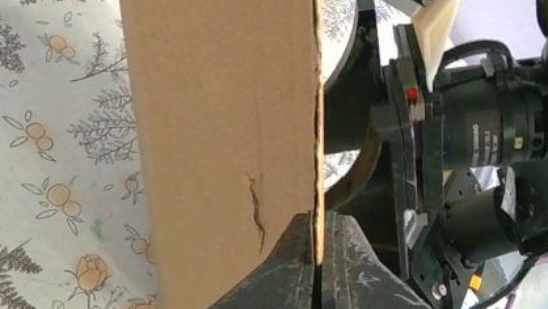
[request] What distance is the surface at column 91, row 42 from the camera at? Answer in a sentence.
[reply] The image puts the surface at column 91, row 42 at a depth of 36.0 centimetres.
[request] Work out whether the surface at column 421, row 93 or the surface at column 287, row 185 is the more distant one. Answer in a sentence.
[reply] Out of the surface at column 421, row 93 and the surface at column 287, row 185, the one further from the camera is the surface at column 421, row 93.
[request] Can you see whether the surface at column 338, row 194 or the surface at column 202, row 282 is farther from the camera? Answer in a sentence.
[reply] Between the surface at column 338, row 194 and the surface at column 202, row 282, the more distant from the lens is the surface at column 338, row 194.
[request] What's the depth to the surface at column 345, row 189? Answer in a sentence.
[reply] Relative to the camera, the surface at column 345, row 189 sits at a depth of 27.2 centimetres.
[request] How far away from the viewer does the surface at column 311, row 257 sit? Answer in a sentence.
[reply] The camera sees the surface at column 311, row 257 at a depth of 10.7 centimetres.
